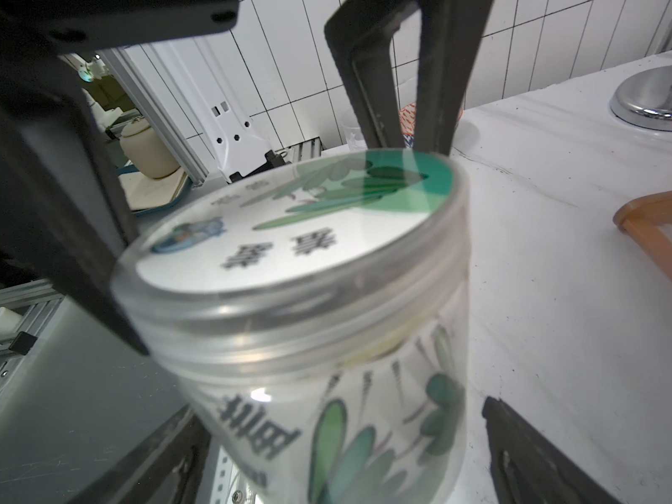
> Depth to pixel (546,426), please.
Around 235 mm.
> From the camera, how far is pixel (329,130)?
Around 656 mm.
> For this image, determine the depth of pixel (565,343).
Around 267 mm.
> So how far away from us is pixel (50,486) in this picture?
Around 338 mm.
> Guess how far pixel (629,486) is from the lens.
Around 201 mm.
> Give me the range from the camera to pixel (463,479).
Around 230 mm.
